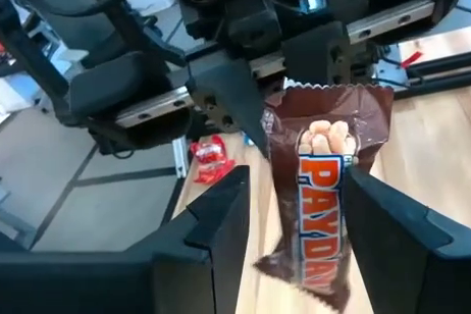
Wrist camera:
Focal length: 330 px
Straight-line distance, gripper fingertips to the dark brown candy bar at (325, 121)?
0.022m
